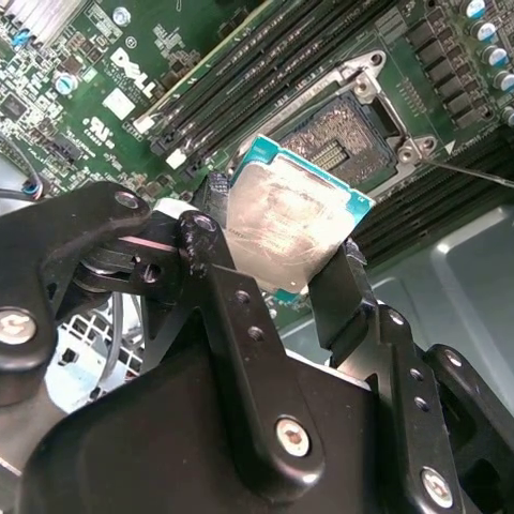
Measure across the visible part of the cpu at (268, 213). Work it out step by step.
Real size ~ 4.2 cm
Edges: (230, 190), (334, 253)
Size in the image = sqrt((334 - 230)**2 + (253 - 190)**2) = 122 px
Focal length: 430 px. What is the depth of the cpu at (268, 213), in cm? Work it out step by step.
Depth = focal length * real size / size in the image = 430 * 4.2 / 122 = 14.8 cm
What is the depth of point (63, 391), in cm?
23.5
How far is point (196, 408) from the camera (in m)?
0.068
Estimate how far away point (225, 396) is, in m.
0.071
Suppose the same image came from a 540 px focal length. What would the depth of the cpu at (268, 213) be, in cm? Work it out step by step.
Depth = focal length * real size / size in the image = 540 * 4.2 / 122 = 18.6 cm
